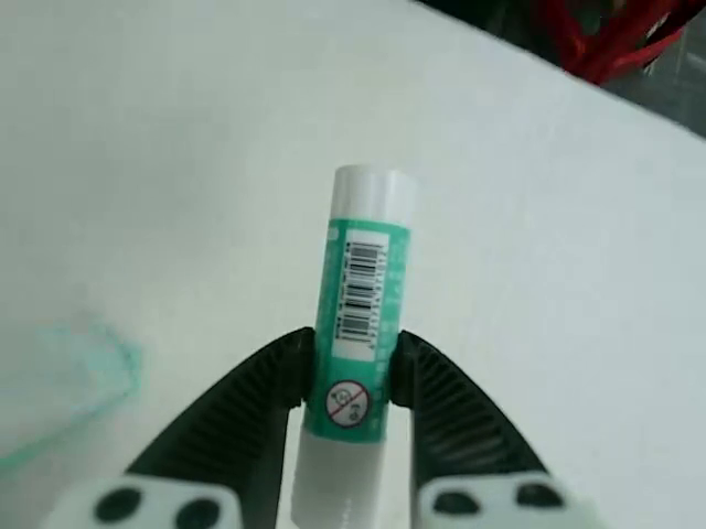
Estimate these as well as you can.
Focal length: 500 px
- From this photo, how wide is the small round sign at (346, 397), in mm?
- approximately 11 millimeters
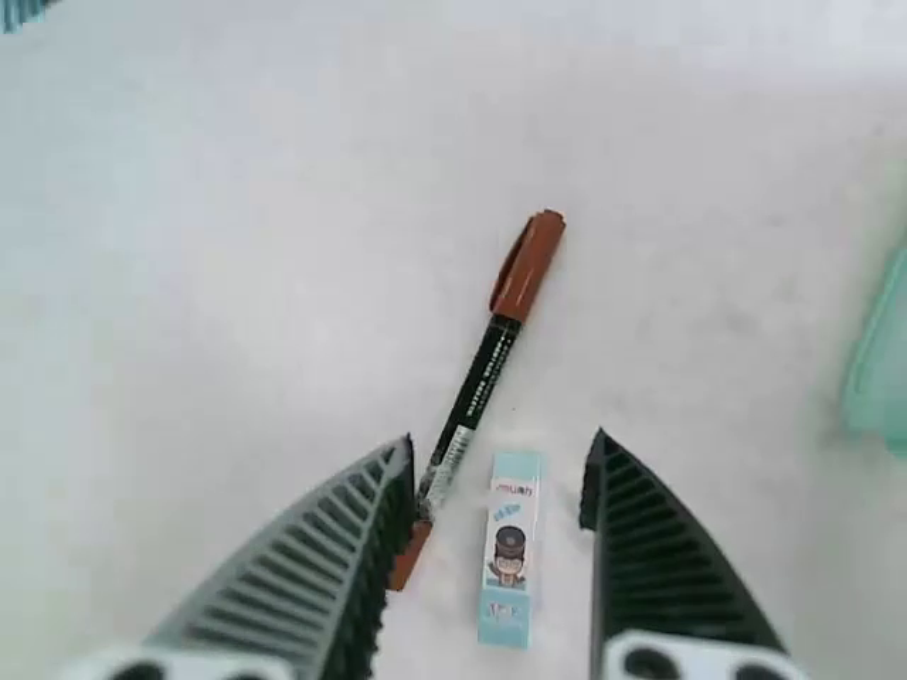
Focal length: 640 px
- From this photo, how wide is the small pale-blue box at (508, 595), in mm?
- approximately 16 millimeters
